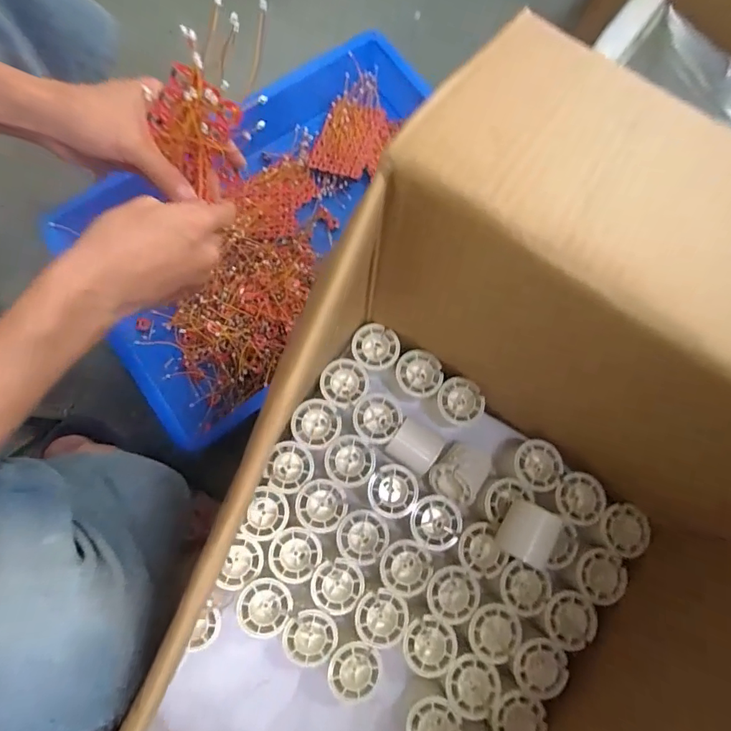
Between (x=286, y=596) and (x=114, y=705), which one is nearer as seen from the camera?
(x=114, y=705)

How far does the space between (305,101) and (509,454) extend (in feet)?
2.17

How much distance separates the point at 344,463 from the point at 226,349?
10.19 inches

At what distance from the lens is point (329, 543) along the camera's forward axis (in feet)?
1.72

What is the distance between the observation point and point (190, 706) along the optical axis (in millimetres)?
461

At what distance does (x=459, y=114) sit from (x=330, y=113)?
1.873ft

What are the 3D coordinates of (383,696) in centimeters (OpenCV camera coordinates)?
(1.9, 36.1, 48.5)

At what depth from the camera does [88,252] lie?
28.4cm

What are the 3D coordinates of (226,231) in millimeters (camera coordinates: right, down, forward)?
(-217, -209, 695)

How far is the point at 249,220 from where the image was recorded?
712 mm

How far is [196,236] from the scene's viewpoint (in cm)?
31.5

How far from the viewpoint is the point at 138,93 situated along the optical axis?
336 millimetres

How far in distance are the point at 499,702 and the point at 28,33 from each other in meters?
0.81

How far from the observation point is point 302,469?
0.50 m

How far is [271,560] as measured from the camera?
0.46 meters

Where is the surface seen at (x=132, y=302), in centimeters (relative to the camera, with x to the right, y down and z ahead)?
(-16.0, -4.3, 30.4)

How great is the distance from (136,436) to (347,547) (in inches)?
15.52

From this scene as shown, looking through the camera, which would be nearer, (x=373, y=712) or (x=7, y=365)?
(x=7, y=365)

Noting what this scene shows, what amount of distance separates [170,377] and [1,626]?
1.542 feet

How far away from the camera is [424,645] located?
46.2cm

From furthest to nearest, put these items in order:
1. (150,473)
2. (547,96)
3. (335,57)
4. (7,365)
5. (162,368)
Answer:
(335,57)
(162,368)
(150,473)
(547,96)
(7,365)

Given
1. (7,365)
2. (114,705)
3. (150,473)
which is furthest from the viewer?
(150,473)

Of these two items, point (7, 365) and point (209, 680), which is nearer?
point (7, 365)
